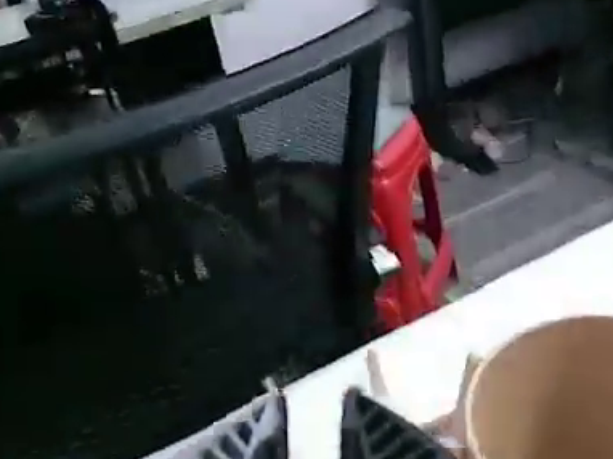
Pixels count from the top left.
Between the spot at pixel (133, 180) and the paper cup at (605, 445), which is at greater depth?
Answer:
spot at pixel (133, 180)
From the camera, how far is the spot at pixel (536, 429), in centimetres? No need to be exact.
Answer:
24
I'm wondering how far the spot at pixel (315, 408) is from the paper cup at (605, 445). (Unit: centimetres) No need to be exact.
Answer:
25
